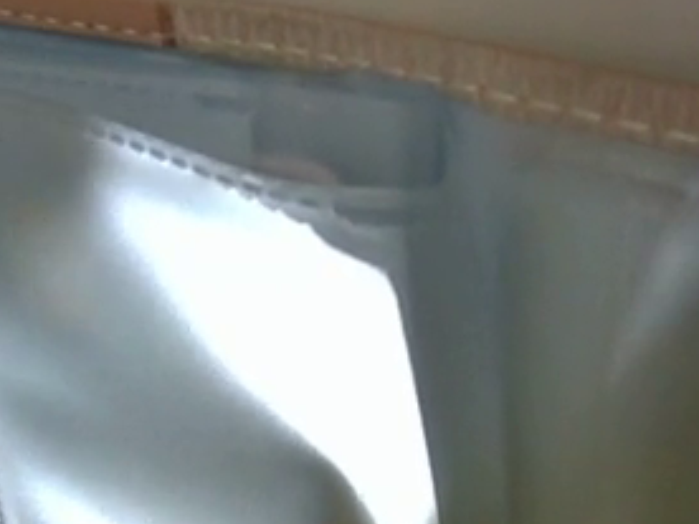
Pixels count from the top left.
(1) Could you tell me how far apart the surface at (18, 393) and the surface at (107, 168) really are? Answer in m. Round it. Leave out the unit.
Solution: 0.04
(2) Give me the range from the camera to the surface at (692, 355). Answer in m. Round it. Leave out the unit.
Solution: 0.06
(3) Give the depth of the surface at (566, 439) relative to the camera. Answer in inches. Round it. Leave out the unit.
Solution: 3
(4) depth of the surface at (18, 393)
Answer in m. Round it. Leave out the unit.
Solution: 0.12
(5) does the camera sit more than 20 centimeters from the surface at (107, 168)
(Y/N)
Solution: N
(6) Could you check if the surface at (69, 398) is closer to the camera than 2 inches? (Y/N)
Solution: N
